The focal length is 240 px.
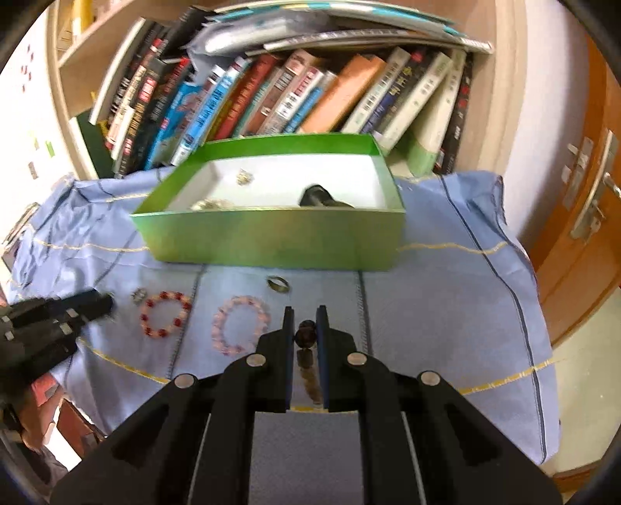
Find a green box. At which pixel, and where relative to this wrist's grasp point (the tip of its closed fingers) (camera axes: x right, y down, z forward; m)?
(272,237), offset (-0.032, -0.050, 0.079)

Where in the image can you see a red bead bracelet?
(164, 312)

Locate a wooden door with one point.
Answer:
(582,233)

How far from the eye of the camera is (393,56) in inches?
9.17

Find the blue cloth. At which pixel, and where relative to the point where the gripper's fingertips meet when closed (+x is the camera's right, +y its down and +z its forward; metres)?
(447,291), offset (0.138, 0.001, 0.076)

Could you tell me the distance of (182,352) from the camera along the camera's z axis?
179 mm

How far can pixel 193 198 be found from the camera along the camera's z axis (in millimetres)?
329

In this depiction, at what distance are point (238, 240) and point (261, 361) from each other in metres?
0.153

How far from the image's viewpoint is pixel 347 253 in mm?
215

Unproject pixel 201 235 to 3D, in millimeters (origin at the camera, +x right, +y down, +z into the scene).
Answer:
(-102, -17, 215)

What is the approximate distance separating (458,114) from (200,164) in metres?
0.422

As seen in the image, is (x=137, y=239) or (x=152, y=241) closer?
(x=152, y=241)

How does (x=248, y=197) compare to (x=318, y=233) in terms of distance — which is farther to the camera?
(x=248, y=197)

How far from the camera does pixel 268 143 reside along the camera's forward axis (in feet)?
1.107

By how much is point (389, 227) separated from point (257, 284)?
0.132 m

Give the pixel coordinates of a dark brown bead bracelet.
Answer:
(306, 338)

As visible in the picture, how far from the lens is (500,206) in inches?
9.33

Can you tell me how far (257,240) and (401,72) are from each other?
302 millimetres

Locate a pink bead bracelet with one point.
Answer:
[240,325]

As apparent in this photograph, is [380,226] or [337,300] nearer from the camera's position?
[380,226]

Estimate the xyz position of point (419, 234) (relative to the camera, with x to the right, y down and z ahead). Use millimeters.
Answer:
(135, -22, 263)

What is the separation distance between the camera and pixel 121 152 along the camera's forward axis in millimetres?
331

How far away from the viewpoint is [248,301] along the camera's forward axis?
21.5cm
